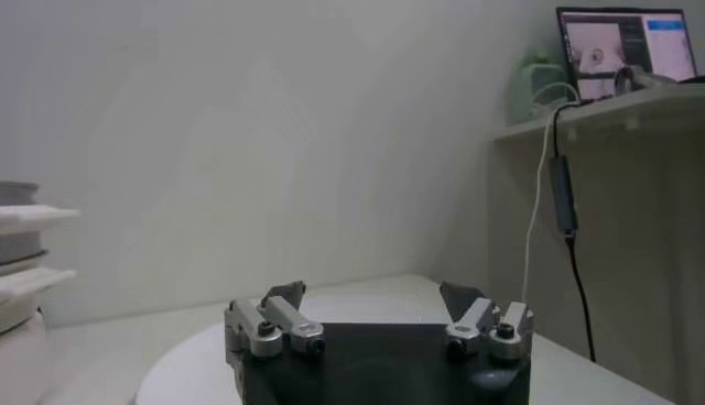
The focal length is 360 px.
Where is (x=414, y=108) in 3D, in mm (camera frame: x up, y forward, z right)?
(206, 777, 125)

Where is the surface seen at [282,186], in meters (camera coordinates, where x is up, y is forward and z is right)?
(0.034, 0.705, -0.145)

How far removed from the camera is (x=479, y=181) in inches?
32.72

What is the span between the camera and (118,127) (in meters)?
0.620

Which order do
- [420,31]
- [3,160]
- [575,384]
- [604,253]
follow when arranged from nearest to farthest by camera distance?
[575,384] < [3,160] < [420,31] < [604,253]

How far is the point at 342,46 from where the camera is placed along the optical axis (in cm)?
72.6

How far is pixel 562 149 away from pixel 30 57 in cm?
104.7

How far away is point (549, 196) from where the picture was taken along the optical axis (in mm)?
871

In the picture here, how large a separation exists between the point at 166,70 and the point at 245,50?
5.64 inches

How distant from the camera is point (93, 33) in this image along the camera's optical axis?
0.603m

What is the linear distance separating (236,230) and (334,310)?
0.252m

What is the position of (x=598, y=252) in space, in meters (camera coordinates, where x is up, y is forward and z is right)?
(-0.119, 0.876, 0.593)

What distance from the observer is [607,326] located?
2.926 feet

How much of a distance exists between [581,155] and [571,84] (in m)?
0.168

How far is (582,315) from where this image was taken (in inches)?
35.99

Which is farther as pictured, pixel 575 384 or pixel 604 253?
pixel 604 253

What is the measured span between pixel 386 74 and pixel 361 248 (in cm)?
36.8

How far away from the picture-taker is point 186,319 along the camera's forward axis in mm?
595

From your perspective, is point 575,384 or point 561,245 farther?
point 561,245

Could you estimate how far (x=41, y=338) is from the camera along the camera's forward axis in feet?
1.201

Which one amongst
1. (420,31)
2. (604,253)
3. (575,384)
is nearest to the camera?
(575,384)

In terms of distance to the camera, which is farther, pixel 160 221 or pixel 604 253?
pixel 604 253

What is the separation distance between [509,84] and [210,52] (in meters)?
0.653
